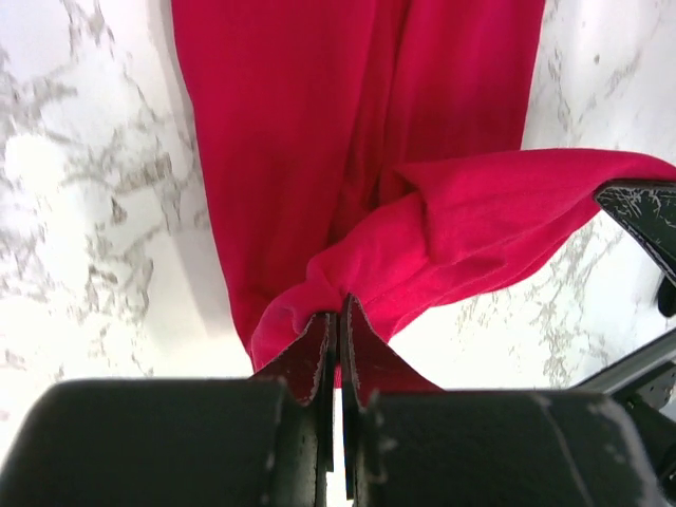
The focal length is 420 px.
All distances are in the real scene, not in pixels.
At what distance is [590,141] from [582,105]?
0.100 feet

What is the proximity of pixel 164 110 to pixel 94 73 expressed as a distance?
0.090 ft

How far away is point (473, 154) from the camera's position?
239 mm

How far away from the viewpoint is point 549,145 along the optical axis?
0.28m

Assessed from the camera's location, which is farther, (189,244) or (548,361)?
(548,361)

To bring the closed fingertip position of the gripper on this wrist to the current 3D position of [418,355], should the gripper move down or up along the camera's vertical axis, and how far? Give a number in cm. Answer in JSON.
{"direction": "down", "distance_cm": 5.4}

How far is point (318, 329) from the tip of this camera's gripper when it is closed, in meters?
0.04

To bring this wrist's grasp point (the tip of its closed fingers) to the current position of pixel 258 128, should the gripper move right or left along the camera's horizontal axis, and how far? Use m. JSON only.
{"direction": "left", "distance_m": 0.037}

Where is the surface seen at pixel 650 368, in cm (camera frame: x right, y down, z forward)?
(36.1, 13.3, 48.2)

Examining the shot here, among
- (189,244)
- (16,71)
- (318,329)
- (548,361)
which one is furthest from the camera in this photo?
(548,361)

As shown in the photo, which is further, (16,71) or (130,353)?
(130,353)

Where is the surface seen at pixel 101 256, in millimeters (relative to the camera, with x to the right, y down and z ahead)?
(-109, 0, 184)

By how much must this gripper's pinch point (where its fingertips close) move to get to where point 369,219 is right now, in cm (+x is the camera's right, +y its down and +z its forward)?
(1.1, -3.2, 0.8)

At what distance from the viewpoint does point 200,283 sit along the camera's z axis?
209 mm

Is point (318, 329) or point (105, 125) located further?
point (105, 125)

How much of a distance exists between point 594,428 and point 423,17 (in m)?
0.21

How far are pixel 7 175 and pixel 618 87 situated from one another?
1.185 ft

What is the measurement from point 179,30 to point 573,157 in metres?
0.17

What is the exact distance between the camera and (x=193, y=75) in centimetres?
16.9

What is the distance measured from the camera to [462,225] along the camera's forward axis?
16.6cm

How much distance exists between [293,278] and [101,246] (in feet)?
0.29

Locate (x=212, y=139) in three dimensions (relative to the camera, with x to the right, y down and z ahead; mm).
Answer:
(-57, -50, 180)

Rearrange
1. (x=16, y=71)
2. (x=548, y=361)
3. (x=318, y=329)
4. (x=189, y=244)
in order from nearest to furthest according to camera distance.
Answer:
(x=318, y=329), (x=16, y=71), (x=189, y=244), (x=548, y=361)

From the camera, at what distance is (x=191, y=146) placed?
184 mm

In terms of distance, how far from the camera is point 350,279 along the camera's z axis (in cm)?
14.5

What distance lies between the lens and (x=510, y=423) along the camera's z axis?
1.22 inches

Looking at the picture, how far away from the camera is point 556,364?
0.39 meters
